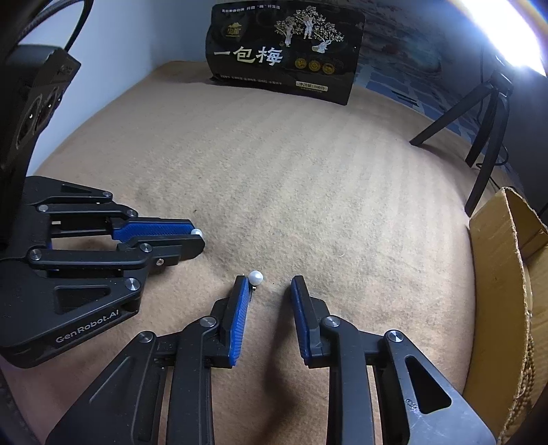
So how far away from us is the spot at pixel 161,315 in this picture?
about 4.3 in
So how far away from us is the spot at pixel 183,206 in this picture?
about 6.1 in
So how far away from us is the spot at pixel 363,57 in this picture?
about 22.3 in
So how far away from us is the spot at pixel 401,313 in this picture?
about 4.3 in
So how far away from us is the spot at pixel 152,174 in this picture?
about 6.9 in
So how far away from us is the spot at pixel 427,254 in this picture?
about 5.2 in
